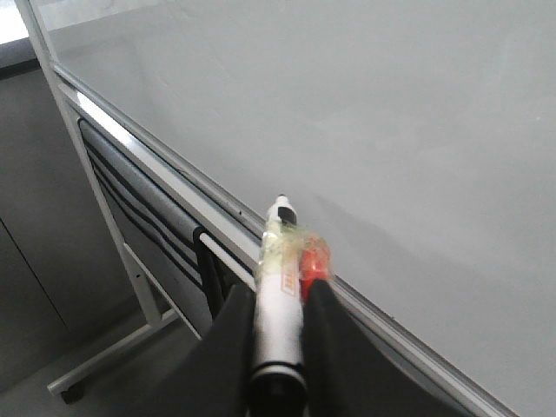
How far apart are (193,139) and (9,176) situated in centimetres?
65.6

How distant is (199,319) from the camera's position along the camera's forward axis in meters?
0.691

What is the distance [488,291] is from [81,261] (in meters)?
1.043

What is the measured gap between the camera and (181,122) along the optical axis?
0.381 m

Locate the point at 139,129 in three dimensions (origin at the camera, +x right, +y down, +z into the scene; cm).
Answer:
(-16.2, -8.0, 48.6)

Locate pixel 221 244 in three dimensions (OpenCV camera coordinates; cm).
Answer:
(-6.7, 5.0, 47.3)

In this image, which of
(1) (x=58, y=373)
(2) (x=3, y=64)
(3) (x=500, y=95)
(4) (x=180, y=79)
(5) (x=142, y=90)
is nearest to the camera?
(3) (x=500, y=95)

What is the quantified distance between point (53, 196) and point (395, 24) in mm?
924

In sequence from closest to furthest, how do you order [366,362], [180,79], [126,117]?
[366,362] → [180,79] → [126,117]

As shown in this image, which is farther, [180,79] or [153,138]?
[153,138]

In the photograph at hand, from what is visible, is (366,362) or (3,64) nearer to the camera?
(366,362)

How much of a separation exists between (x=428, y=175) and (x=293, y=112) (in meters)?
0.092

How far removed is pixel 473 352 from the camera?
0.232 m

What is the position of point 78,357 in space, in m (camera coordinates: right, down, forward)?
(-0.558, 0.434, 1.180)

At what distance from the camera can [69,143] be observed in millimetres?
886

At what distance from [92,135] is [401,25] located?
0.641m

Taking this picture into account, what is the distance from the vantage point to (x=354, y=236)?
263 millimetres

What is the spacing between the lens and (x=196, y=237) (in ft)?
1.656

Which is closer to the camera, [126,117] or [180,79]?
[180,79]

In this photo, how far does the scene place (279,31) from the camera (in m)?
0.229

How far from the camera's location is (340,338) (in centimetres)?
8.3

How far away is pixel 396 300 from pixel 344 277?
0.145 feet

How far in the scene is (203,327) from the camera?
69.0cm
